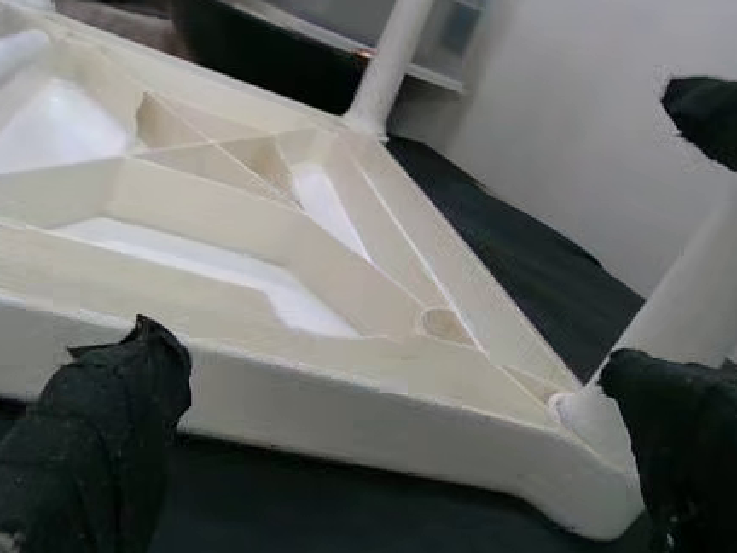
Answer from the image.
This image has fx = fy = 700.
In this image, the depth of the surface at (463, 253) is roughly 35.2 centimeters.
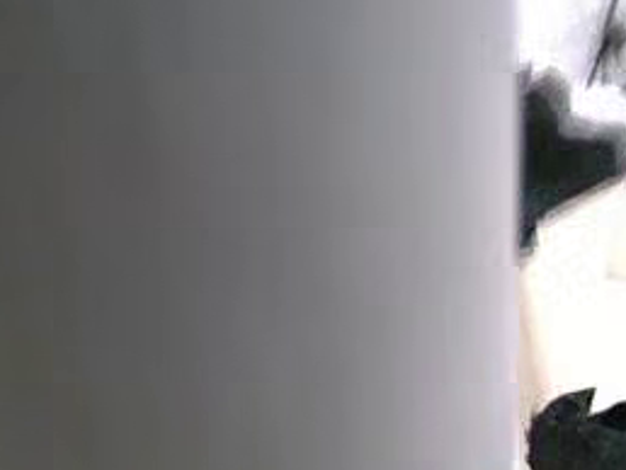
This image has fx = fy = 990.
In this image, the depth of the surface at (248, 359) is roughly 4.7 centimeters.
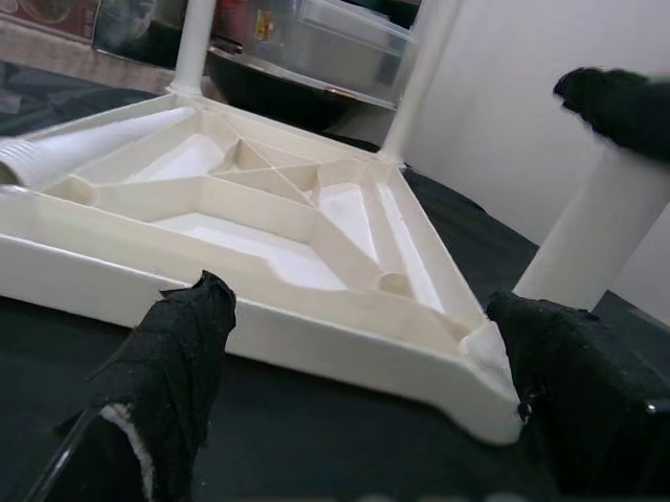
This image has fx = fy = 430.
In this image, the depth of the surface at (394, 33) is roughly 70.7 centimeters.
